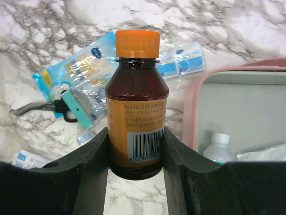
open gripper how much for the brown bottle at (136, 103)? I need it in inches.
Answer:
1.5 in.
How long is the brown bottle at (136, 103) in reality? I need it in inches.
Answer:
3.7 in.
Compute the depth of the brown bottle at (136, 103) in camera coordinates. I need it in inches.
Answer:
4.1 in.
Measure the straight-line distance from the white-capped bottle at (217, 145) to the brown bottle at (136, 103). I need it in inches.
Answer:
9.2 in.
